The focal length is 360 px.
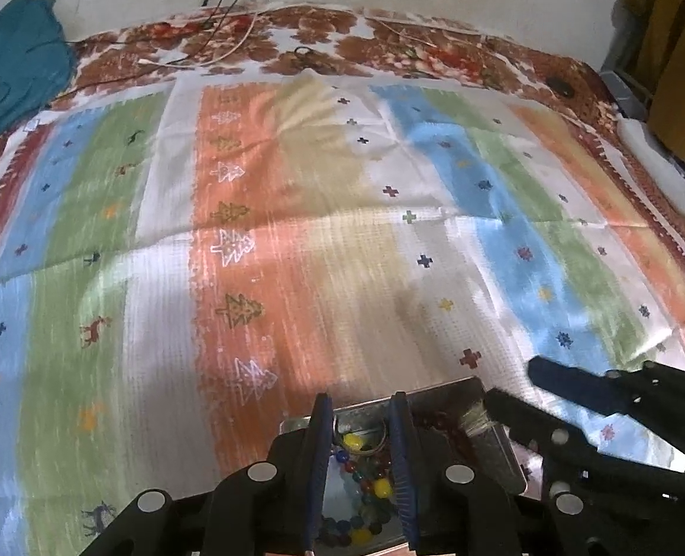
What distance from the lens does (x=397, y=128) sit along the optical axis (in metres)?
0.538

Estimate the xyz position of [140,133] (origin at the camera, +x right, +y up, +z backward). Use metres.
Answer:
(-0.299, 0.221, -0.451)

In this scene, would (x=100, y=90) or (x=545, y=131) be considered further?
(x=545, y=131)

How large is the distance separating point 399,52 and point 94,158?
0.700 meters

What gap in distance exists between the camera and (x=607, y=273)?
42.6 centimetres

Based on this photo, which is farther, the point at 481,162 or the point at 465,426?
the point at 481,162

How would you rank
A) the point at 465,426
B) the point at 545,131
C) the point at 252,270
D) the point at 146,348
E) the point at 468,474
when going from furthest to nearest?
the point at 545,131
the point at 252,270
the point at 146,348
the point at 465,426
the point at 468,474

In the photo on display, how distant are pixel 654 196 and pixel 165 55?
1210 mm

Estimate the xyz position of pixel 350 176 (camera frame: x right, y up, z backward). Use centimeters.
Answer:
(0.9, 12.5, -43.8)

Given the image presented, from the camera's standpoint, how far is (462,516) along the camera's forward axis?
2.40 inches

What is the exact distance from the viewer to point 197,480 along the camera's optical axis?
0.688ft

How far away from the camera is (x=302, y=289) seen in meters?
0.335

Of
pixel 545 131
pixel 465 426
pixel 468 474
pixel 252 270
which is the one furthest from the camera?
pixel 545 131

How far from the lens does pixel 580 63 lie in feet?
2.839

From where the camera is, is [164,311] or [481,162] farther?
[481,162]

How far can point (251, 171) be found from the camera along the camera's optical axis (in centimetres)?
42.4

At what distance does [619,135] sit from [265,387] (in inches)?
46.45

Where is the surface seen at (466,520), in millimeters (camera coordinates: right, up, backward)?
(24, -48, -57)

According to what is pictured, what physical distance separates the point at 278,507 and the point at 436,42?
3.382ft

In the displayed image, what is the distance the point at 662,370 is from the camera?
4.86 inches

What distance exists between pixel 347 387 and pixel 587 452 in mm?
204

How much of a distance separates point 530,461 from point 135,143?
23.59 inches

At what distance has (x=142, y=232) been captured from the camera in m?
0.342
